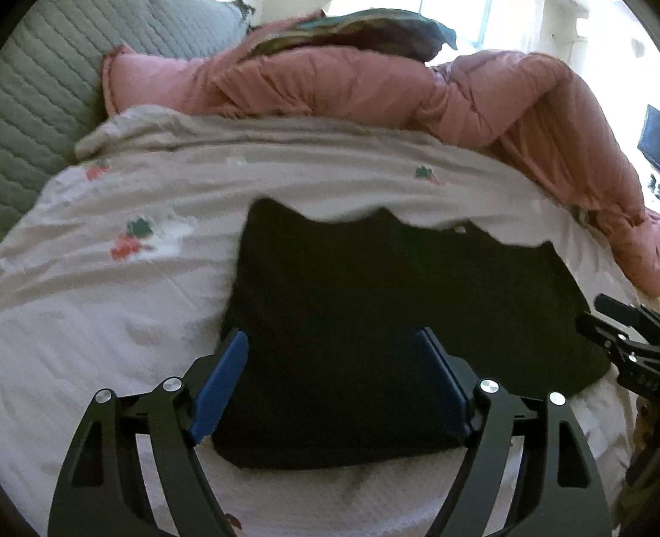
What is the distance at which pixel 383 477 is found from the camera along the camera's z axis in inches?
4.46

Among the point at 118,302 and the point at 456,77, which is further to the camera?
the point at 456,77

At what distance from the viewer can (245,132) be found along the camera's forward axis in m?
0.409

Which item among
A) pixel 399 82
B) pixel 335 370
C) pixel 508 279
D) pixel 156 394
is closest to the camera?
pixel 156 394

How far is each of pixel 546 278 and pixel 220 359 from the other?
1.240 ft

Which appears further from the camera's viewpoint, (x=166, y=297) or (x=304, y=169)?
(x=304, y=169)

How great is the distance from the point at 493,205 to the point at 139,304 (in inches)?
19.85

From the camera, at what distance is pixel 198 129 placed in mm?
397

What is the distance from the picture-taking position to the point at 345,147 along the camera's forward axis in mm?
428

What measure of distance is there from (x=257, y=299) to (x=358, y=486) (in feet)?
0.473

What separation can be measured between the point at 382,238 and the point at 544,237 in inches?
13.77

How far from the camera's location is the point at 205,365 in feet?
0.274

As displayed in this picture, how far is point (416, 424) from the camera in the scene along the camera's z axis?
0.134 m

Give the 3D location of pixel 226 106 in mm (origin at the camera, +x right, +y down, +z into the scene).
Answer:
(-193, -301, 396)

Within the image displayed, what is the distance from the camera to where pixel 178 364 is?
0.146m

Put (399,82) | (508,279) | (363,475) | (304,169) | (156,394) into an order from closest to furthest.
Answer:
(156,394)
(363,475)
(508,279)
(304,169)
(399,82)

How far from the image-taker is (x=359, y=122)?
1.479 feet

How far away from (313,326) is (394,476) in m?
0.114

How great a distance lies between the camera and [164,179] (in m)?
0.294

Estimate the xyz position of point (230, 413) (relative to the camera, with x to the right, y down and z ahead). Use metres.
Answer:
(-0.055, 0.080, 0.123)

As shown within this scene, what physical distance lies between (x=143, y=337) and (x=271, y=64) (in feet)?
1.568

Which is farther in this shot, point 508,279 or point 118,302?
point 508,279

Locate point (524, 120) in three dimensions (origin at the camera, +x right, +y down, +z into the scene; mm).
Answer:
(484, -368, 444)
